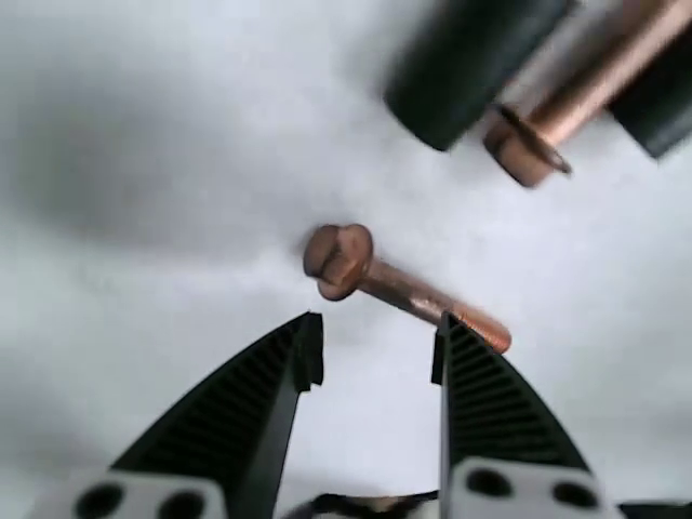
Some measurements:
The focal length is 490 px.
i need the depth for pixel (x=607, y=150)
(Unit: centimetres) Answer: I'd say 12.6cm.
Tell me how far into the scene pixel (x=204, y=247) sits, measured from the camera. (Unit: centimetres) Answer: Roughly 14.3cm from the viewpoint.
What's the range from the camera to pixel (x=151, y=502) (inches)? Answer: Depth: 2.8in.
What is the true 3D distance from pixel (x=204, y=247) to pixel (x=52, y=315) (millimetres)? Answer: Roughly 61mm.
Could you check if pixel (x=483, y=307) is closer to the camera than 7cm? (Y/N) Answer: N
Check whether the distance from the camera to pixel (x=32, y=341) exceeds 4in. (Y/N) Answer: Y
